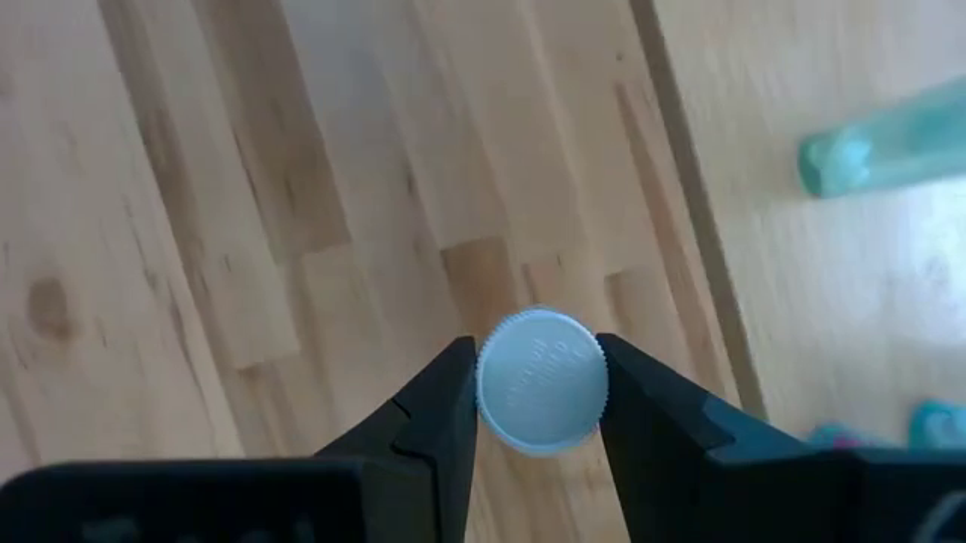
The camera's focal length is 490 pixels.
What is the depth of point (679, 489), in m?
0.06
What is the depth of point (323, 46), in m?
0.27
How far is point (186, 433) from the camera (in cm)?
25.4
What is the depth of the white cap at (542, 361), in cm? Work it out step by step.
Real size ≈ 2.8 cm
Endpoints: (542, 308), (542, 454)
Size in the image = 454 - 308 = 146 px
Depth = focal length · real size / size in the image = 490 · 2.8 / 146 = 9.4 cm
